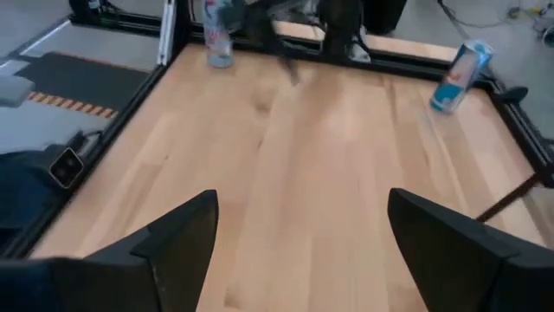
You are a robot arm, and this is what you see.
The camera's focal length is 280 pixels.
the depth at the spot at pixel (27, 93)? About 25.9 inches.
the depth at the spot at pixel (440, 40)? About 107.7 inches.
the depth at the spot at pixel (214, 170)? About 16.9 inches.
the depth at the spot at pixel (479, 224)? About 3.0 inches.
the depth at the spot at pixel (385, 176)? About 17.7 inches.
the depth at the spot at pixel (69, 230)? About 13.7 inches.
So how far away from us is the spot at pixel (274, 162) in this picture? About 17.6 inches.
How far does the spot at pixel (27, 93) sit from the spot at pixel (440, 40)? About 125.0 inches.
